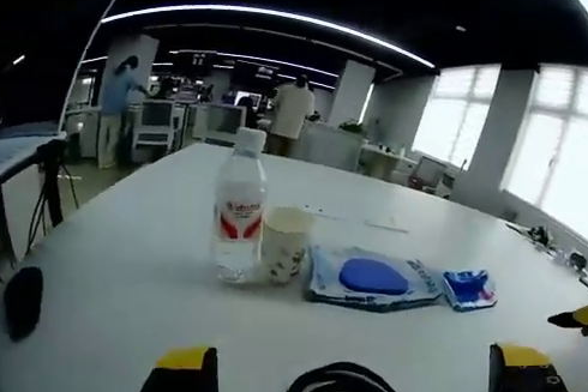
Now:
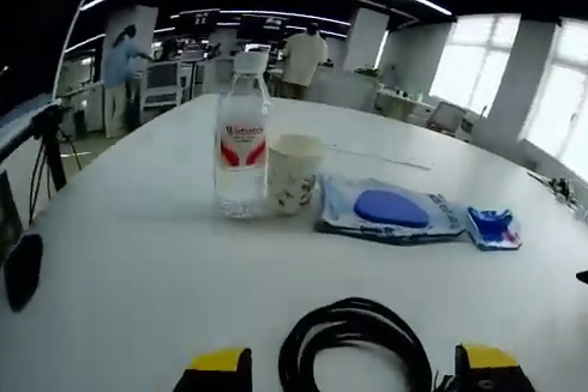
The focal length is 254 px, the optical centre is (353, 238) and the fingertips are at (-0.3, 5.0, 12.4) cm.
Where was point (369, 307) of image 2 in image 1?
[355, 370]
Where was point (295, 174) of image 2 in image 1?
[287, 248]
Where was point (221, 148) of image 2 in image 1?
[221, 220]
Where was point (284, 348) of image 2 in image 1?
out of view
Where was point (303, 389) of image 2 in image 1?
out of view
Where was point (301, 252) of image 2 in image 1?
[291, 320]
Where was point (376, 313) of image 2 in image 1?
[362, 375]
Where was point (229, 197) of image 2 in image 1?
[226, 264]
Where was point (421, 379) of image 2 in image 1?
out of view
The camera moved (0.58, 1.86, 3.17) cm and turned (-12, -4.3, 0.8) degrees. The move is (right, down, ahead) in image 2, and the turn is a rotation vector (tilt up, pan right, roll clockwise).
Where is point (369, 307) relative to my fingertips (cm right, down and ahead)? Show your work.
Match in image 1: (355, 370)
Lens distortion: too large to triangulate
Depth by eye ≈ 19.9 cm
Right of the camera ≈ 1.2 cm
Down from the camera ≈ 5.6 cm
From the fingertips = (right, down, depth) - fingertips = (1.2, 5.6, 19.9) - (-0.3, 5.0, 12.4) = (1.5, 0.6, 7.5) cm
If I closed now, would that point be between the fingertips? no
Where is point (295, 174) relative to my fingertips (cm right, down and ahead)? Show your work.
Match in image 1: (287, 248)
Lens distortion: too large to triangulate
Depth by eye ≈ 24.7 cm
Right of the camera ≈ -5.9 cm
Down from the camera ≈ -6.4 cm
From the fingertips = (right, down, depth) - fingertips = (-5.9, -6.4, 24.7) - (-0.3, 5.0, 12.4) = (-5.6, -11.4, 12.3) cm
If I closed now, would that point be between the fingertips? no
